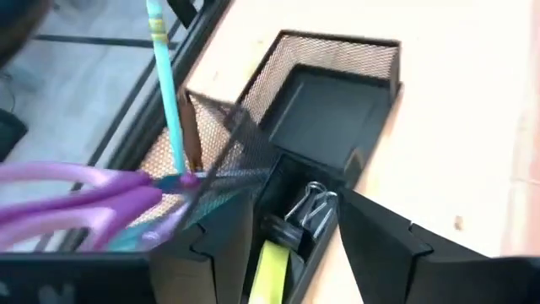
Query: In this photo, is the scissors located at (x=102, y=208) on the left or the right side of the gripper?
(1) left
(2) right
Result: 1
Query: Left or right: which lateral move takes the gripper away from the teal pen located at (x=160, y=38)?
(1) right
(2) left
Result: 1
Query: Relative to the photo, should the teal pen located at (x=160, y=38) be pushed down or up so it arrives at the scissors located at (x=102, y=208)?
(1) up
(2) down
Result: 2
